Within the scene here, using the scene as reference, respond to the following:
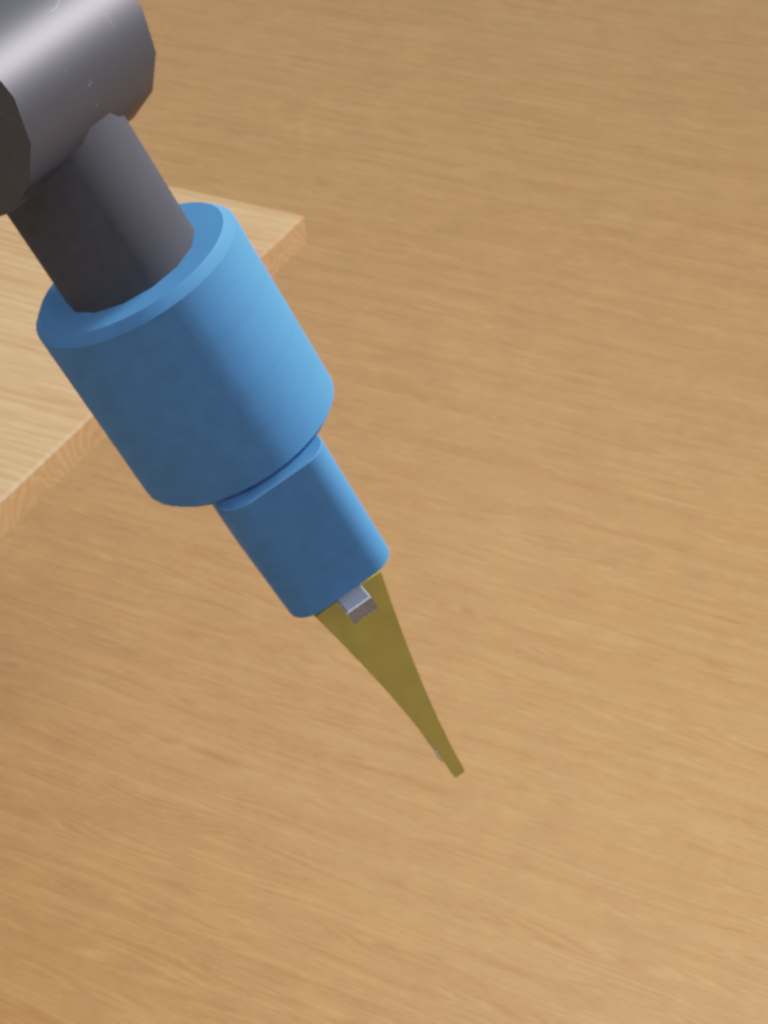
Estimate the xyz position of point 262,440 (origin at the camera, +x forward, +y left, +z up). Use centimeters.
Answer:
(58.4, 3.9, 2.3)

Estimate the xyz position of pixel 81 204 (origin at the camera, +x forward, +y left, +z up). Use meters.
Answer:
(0.545, 0.090, 0.091)

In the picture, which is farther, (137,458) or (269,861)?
(269,861)

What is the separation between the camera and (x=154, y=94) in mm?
3401

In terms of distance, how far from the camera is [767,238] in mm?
2917

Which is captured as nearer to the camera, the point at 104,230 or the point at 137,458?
the point at 104,230

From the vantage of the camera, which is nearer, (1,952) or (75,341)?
(75,341)

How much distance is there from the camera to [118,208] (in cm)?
55.0

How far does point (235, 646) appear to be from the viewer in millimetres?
2195

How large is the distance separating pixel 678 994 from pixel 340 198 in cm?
166.1

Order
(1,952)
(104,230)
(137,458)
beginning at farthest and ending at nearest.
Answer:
(1,952) → (137,458) → (104,230)

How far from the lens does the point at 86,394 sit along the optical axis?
581 mm

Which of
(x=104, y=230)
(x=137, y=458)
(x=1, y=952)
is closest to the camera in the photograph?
(x=104, y=230)

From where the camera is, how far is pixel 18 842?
196.1cm

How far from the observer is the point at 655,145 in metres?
3.180

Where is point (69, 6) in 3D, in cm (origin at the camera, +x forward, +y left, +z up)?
(52.8, 9.0, 14.5)

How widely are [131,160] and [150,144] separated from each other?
108.83 inches

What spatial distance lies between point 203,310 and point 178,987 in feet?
4.465

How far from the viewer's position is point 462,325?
8.997ft

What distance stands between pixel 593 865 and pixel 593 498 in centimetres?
62.6

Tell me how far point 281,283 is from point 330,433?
1.354 ft

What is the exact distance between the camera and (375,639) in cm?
64.6

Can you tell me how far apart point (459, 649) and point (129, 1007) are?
1.992 ft
